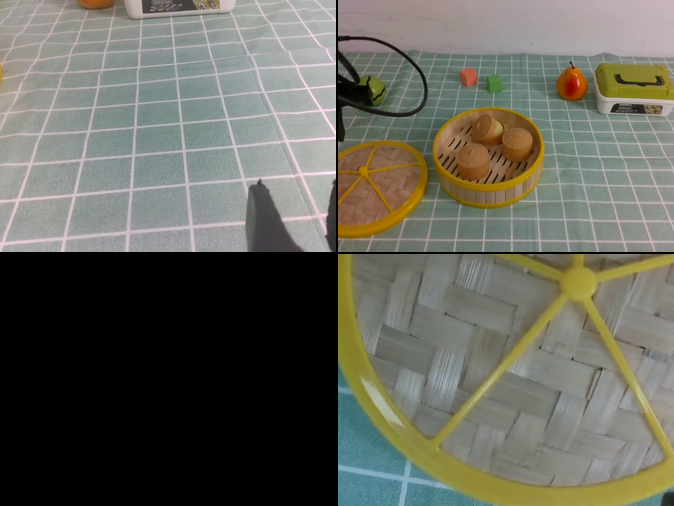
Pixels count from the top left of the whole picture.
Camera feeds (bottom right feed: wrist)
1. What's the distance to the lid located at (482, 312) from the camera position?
26.0cm.
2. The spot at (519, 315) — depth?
25.8cm.
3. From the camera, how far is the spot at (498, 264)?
25.4cm.
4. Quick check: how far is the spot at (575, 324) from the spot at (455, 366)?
5.6cm.
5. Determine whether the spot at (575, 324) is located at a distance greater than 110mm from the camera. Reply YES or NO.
YES.
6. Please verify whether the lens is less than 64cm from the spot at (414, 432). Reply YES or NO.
YES.
